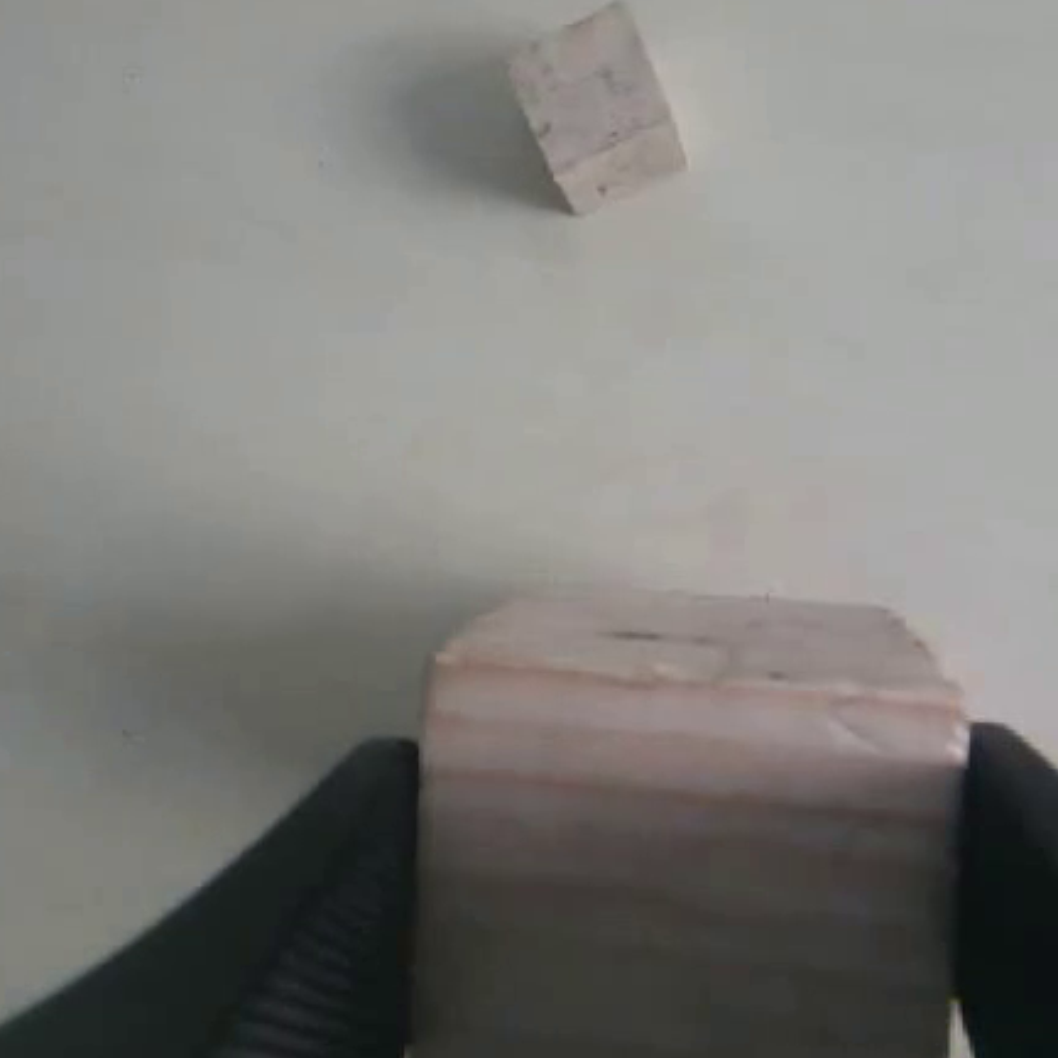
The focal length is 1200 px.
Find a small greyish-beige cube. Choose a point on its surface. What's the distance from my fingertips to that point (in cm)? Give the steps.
Where the fingertips would meet: at (682, 826), depth ~ 12.0 cm
Small greyish-beige cube: at (689, 802), depth ~ 11.6 cm
Forward = object depth - fingertip depth = 11.6 - 12.0 = -0.4 cm
Right of the fingertips ~ 0.1 cm
Down from the fingertips ~ -0.4 cm
Total distance = sqrt(forward**2 + right**2 + down**2) = sqrt((-0.4)**2 + 0.1**2 + (-0.4)**2) = 0.6 cm
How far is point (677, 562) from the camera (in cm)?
37.1
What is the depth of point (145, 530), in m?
0.392
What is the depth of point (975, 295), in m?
0.367
